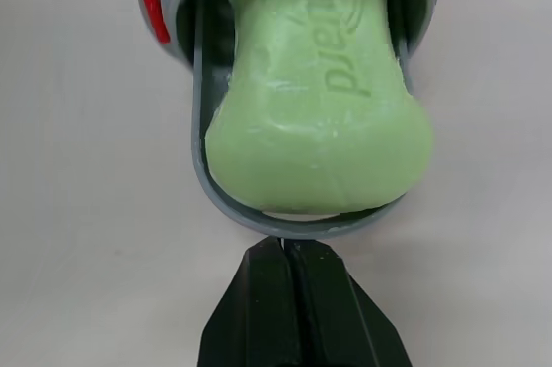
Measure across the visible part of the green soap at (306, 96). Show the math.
Real size ≈ 3.8 cm
Endpoints: (225, 96), (411, 96)
Apparent size = 411 - 225 = 186 px
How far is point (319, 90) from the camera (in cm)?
7.3
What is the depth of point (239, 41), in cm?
8.2
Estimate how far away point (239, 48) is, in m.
0.081
